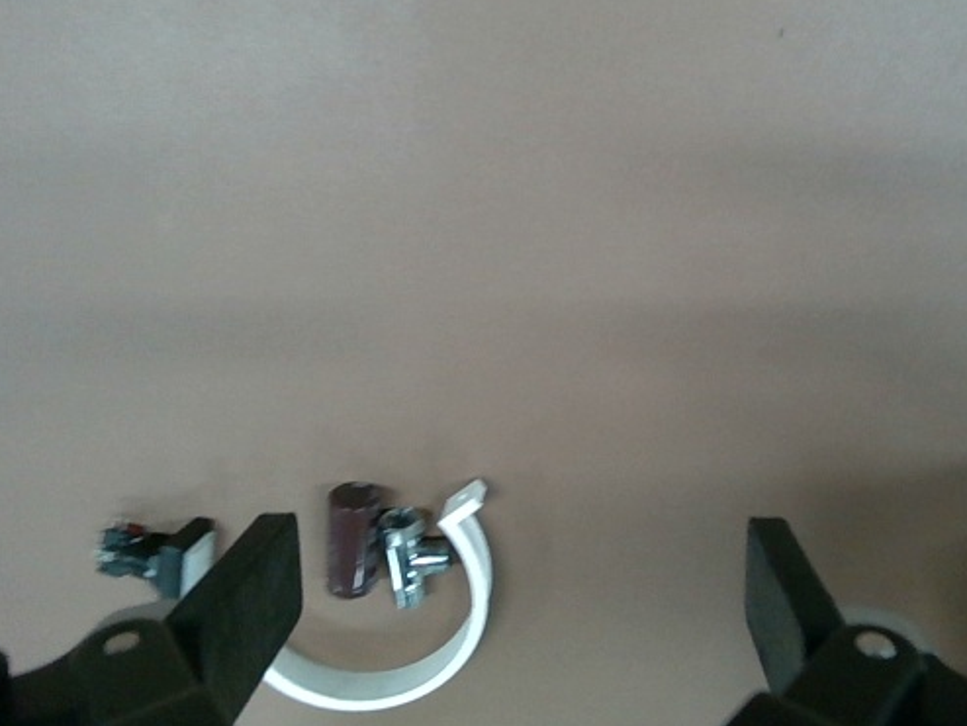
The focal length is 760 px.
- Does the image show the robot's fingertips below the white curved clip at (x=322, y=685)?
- No.
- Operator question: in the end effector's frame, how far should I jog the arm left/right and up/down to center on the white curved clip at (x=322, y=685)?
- Left 14.4cm, then down 22.1cm.
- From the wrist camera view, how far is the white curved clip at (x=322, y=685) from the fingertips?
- 38.8cm.
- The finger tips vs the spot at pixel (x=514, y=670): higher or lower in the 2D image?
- Higher.
